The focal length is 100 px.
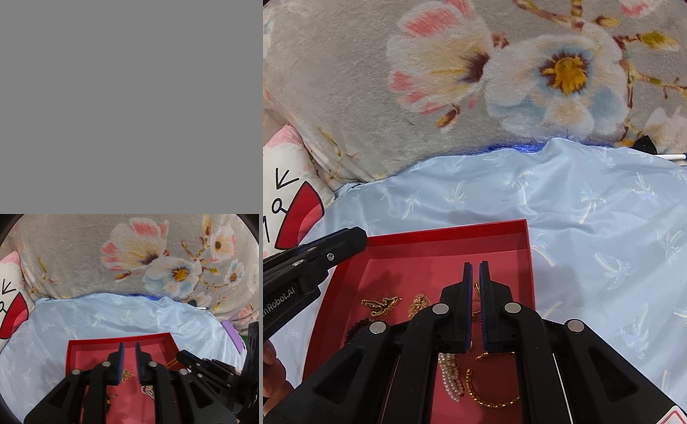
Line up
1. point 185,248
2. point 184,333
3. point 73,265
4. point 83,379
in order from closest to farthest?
point 83,379
point 185,248
point 73,265
point 184,333

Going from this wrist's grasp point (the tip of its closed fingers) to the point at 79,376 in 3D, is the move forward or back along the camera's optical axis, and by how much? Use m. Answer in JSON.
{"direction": "back", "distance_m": 0.071}

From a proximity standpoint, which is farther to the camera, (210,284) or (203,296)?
(203,296)

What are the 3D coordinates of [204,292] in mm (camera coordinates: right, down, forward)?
(342, -119, 350)

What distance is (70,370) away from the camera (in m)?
0.155

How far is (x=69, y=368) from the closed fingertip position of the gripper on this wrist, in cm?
13.5

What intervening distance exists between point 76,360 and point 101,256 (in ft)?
0.923

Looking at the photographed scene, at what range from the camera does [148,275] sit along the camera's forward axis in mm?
302

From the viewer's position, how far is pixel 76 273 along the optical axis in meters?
0.266

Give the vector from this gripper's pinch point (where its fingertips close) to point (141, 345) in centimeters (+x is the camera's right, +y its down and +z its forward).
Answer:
(3.0, 3.2, 11.7)

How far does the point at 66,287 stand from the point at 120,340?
0.281 meters

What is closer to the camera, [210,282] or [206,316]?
[210,282]

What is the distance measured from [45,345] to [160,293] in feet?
1.390

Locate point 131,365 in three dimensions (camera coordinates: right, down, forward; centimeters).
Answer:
(0.4, 10.8, 21.4)

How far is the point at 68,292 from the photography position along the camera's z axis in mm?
319

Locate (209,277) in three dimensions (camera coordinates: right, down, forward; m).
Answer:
(0.324, -0.167, 0.277)

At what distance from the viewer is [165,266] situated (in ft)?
0.882

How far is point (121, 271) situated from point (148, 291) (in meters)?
0.131

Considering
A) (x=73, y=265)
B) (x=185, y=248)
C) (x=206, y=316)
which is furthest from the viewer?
(x=206, y=316)

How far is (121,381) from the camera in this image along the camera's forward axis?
0.183 meters

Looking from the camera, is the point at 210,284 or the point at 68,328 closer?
the point at 68,328

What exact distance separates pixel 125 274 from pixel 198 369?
0.307 m

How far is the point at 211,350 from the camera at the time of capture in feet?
0.862

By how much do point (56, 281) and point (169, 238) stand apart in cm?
38.9

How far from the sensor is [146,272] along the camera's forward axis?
292 millimetres

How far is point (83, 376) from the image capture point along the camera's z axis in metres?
0.065

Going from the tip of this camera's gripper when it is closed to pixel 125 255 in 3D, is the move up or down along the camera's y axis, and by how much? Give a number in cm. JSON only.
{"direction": "up", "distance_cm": 21.4}
